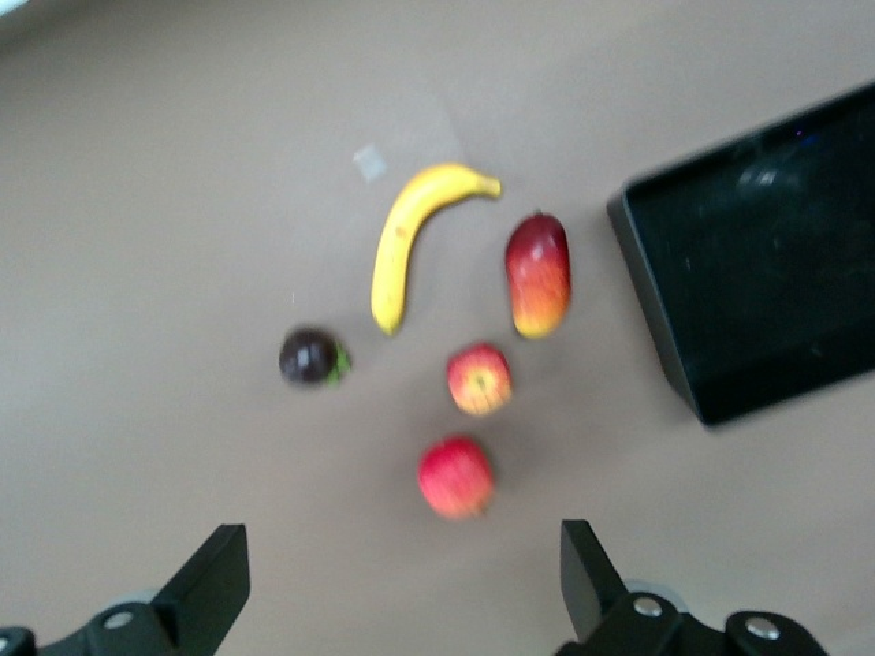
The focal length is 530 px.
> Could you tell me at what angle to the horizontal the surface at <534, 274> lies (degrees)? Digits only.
16
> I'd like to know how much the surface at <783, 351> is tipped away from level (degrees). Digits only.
1
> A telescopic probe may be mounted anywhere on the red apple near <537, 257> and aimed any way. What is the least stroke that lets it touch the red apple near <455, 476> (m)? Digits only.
0.123
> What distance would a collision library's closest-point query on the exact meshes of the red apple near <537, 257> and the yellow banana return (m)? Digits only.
0.035
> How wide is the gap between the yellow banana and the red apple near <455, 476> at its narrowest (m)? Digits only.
0.124
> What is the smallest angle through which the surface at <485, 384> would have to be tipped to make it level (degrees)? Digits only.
8
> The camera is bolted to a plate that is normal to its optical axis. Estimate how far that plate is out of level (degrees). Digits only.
9
